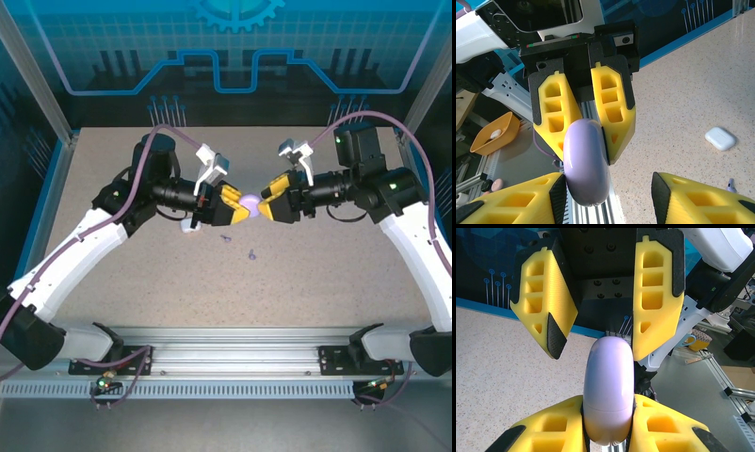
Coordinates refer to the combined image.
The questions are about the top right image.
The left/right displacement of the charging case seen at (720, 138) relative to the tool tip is 26.4cm right.
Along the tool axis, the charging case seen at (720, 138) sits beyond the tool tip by 28.7cm.
